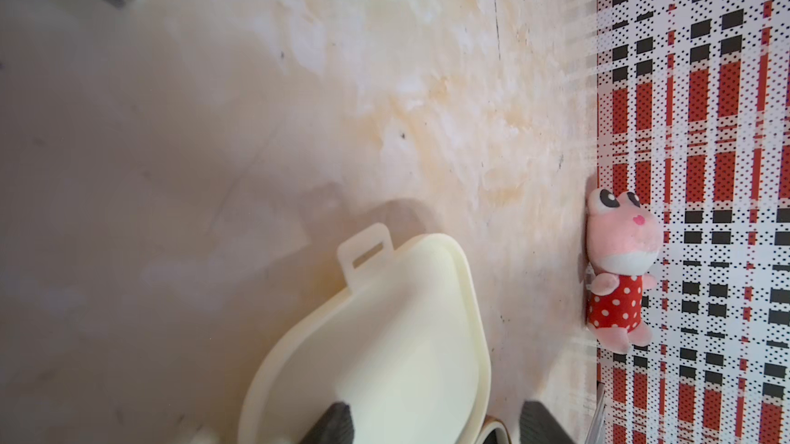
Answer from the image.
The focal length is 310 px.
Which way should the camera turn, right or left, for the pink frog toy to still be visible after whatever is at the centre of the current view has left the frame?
right
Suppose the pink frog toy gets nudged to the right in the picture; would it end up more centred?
no
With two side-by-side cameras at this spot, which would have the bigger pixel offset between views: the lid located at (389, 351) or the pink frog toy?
the lid
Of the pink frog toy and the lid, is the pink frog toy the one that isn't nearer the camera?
yes
